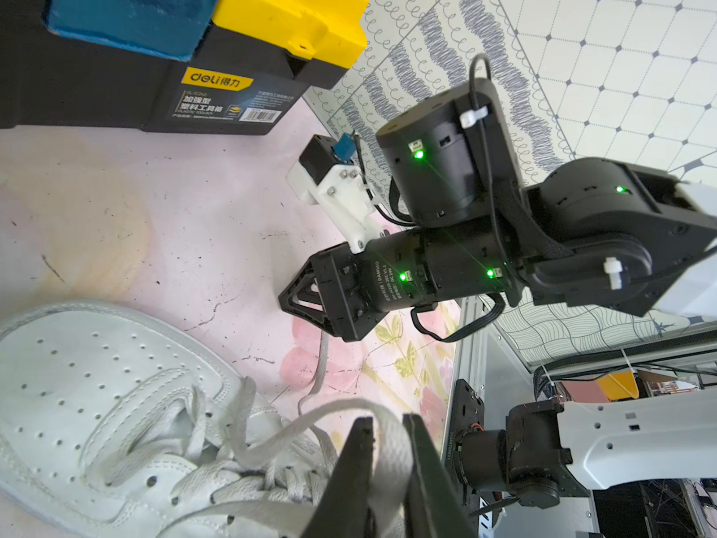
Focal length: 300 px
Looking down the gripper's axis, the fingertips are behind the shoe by 3 centimeters.
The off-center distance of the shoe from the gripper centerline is 12 centimeters to the left.
